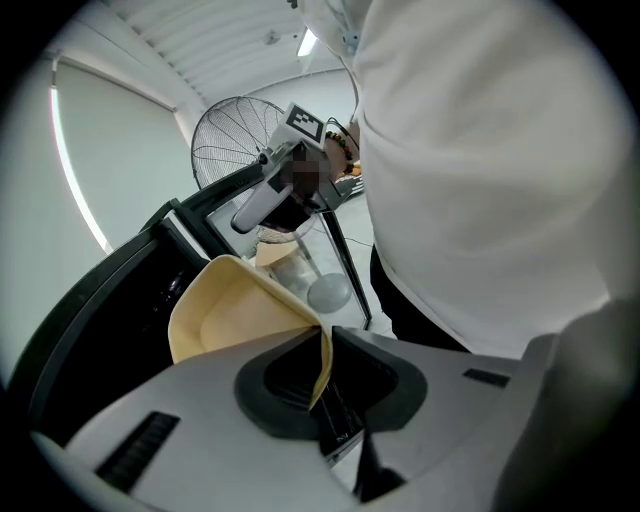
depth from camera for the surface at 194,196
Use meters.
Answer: roughly 0.195 m
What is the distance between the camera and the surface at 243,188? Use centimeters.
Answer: roughly 27.6 cm
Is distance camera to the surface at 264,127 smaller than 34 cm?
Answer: no
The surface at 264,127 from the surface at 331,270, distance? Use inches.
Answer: roughly 30.2 in
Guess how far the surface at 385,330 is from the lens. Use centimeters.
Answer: roughly 88.8 cm
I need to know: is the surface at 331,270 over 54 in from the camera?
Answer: no
